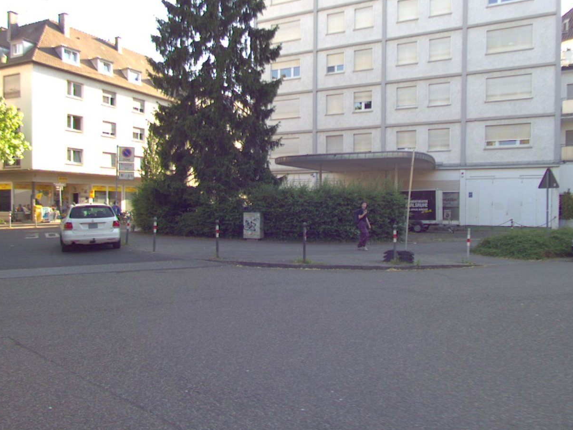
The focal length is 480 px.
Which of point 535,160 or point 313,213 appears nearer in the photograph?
point 313,213

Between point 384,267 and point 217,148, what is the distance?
10835 millimetres

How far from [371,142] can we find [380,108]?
7.81 ft

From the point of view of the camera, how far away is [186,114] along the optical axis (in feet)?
67.8

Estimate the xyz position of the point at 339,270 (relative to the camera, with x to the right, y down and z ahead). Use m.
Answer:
(1.27, 1.28, 11.33)

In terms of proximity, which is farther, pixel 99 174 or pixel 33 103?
pixel 99 174

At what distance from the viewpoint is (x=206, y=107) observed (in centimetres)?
2053

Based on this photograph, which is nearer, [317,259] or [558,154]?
[317,259]

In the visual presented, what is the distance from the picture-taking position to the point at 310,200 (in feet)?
61.9

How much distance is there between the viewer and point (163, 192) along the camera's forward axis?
21697 mm

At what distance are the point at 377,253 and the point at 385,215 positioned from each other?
17.0 ft

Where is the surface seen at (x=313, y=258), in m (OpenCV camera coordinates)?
(0.72, 1.13, 12.72)

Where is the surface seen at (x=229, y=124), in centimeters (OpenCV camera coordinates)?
(-274, -420, 2265)

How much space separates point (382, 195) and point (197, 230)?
26.3 ft

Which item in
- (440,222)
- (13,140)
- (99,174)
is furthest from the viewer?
(99,174)

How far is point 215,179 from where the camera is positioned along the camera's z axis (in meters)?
20.8

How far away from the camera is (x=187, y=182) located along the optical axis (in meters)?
21.7

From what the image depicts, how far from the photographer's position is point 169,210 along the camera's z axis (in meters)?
21.7

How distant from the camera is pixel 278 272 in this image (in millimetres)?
10710

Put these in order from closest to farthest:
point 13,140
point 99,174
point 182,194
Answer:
1. point 182,194
2. point 13,140
3. point 99,174

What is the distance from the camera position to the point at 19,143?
33752 mm

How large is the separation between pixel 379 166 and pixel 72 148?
26.5 meters

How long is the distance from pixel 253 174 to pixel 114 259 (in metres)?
9.51
